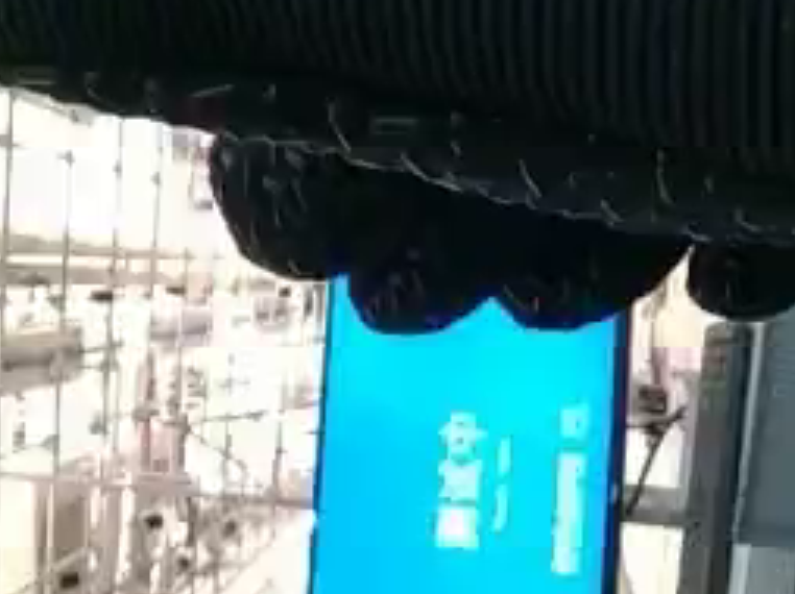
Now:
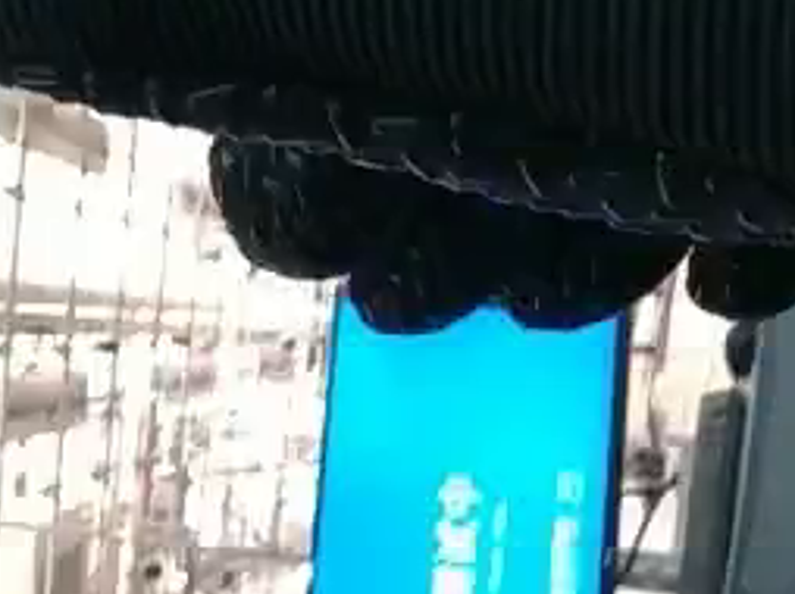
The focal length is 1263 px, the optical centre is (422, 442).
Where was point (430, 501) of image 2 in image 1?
[433, 441]
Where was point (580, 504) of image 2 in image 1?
[584, 441]
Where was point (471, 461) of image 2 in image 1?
[473, 401]
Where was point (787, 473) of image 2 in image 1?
out of view
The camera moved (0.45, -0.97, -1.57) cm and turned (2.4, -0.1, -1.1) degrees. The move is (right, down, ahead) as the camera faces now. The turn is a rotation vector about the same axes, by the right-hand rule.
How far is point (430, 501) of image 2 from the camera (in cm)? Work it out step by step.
Match in image 1: (433, 441)
Lens distortion: small
Corrected for the turn = (433, 441) rotated by (-2.4, 0.1, 1.1) degrees = (435, 494)
Shift in y = 494 − 501 = -7 px, too small to triangulate
Estimated depth ≈ 140.9 cm
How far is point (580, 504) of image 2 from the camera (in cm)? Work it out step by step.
Match in image 1: (584, 441)
Lens distortion: small
Corrected for the turn = (584, 441) rotated by (-2.4, 0.1, 1.1) degrees = (586, 497)
Shift in y = 497 − 504 = -7 px, too small to triangulate
Estimated depth ≈ 139.7 cm
